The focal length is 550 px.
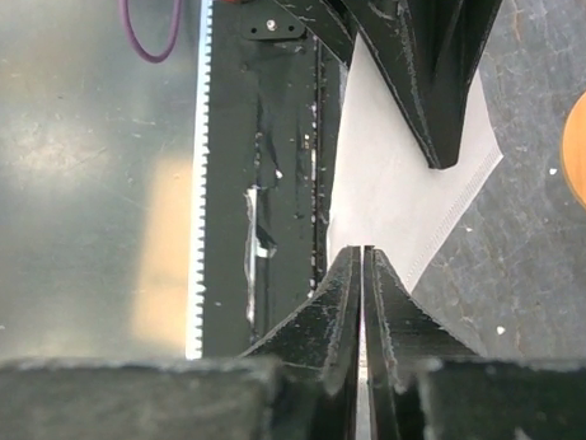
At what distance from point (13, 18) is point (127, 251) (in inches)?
12.16

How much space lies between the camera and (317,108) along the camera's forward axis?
0.562m

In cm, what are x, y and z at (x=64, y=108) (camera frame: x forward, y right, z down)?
(63.3, -24.7, -12.3)

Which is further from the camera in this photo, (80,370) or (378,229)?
(378,229)

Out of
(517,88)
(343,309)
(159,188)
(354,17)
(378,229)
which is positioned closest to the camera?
(343,309)

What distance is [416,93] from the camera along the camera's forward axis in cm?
16.3

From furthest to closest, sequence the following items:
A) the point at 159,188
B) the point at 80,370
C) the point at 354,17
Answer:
the point at 159,188
the point at 354,17
the point at 80,370

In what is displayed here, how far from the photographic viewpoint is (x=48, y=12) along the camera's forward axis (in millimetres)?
652

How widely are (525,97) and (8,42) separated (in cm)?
57.5

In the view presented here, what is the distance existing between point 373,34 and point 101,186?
0.513m

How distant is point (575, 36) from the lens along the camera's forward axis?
0.505 metres

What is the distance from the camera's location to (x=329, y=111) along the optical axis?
1.838 ft

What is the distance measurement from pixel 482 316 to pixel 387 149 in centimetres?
37.7

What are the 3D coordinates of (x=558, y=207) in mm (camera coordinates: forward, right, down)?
(494, 254, -11)

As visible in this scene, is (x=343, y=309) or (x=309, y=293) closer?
(x=343, y=309)

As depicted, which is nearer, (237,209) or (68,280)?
(237,209)

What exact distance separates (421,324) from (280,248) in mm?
466

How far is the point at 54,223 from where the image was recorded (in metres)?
0.620

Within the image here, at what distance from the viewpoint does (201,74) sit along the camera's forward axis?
59.6cm

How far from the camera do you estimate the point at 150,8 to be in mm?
621

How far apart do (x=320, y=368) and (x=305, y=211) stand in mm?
481

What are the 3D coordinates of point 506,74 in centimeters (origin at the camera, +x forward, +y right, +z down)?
(51.8, 21.3, -14.5)

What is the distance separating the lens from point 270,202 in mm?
563
